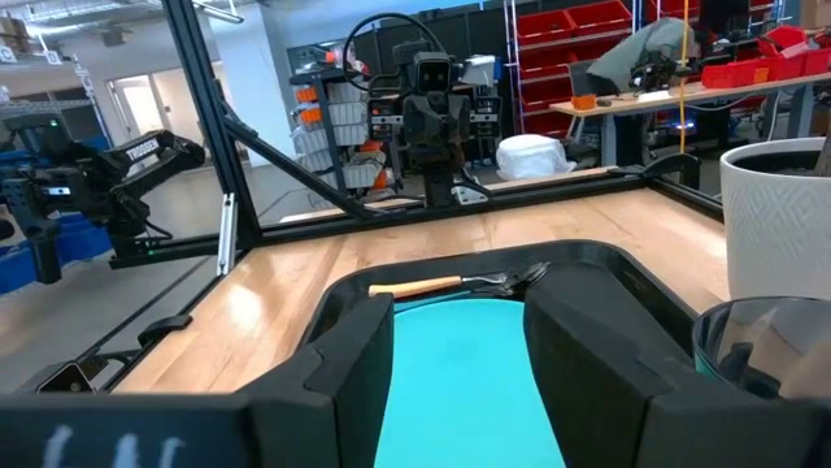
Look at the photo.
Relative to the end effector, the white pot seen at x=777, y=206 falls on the right.
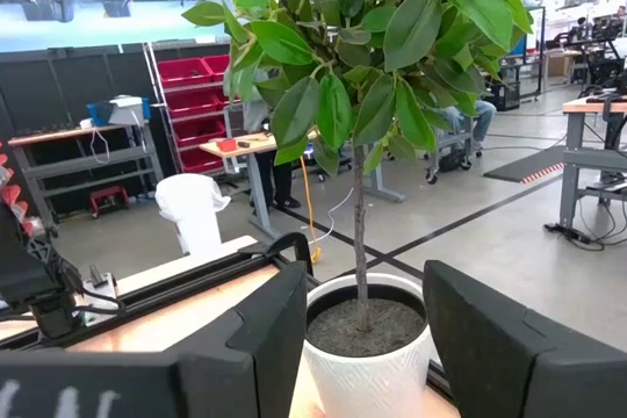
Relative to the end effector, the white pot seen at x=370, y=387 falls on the right.
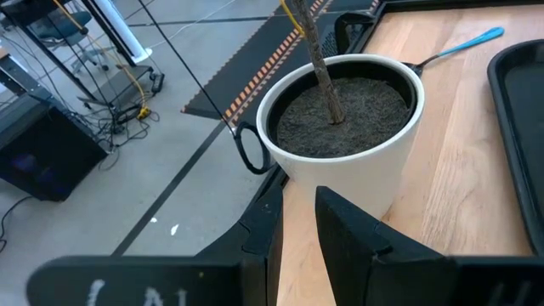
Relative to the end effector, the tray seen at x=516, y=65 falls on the right.
